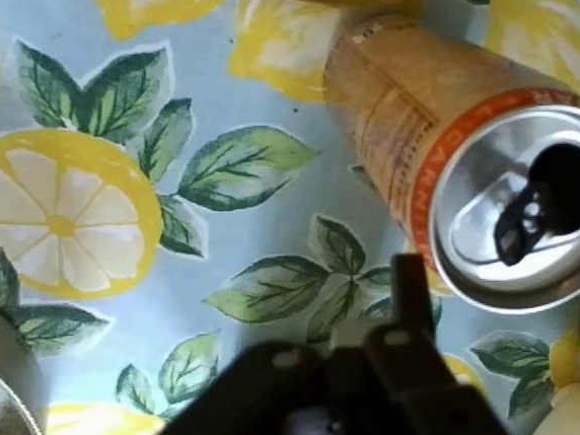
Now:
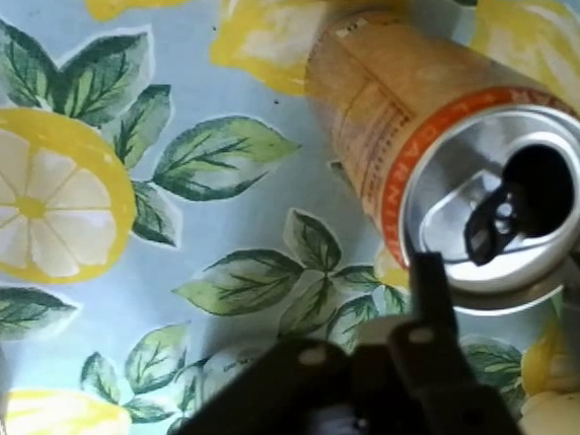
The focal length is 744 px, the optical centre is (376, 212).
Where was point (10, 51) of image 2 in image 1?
[34, 74]
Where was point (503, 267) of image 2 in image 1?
[532, 265]
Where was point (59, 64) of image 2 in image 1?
[82, 84]
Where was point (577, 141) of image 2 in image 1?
out of view
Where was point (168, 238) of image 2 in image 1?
[195, 249]
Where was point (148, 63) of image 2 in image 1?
[168, 78]
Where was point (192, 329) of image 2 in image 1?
[222, 337]
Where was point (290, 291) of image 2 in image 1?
[317, 295]
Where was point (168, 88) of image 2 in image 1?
[189, 102]
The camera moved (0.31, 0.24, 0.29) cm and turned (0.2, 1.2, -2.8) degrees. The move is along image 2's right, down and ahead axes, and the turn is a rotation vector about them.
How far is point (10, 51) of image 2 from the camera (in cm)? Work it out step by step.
Same point in image 1: (34, 74)
Lens distortion: small
Corrected for the turn = (34, 74) rotated by (-0.2, -1.2, 2.8) degrees = (22, 58)
Shift in x = 22 - 10 = 12 px
Pixels from centre = 22 - 376 = -354 px
Depth = (focal length * move right - pixels from centre * move ahead) / shift = (744 * 0.31 - (-354) * 0.29) / 12 = (230.64 - (-102.66)) / 12 = 333.3 / 12 = 27.8 cm
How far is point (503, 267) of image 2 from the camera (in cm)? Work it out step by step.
Same point in image 1: (532, 265)
Lens distortion: small
Corrected for the turn = (532, 265) rotated by (-0.2, -1.2, 2.8) degrees = (513, 275)
Shift in x = 513 - 503 = 10 px
Pixels from centre = 513 - 376 = 137 px
Depth = (focal length * move right - pixels from centre * move ahead) / shift = (744 * 0.31 - 137 * 0.29) / 10 = (230.64 - 39.73) / 10 = 190.91 / 10 = 19.1 cm
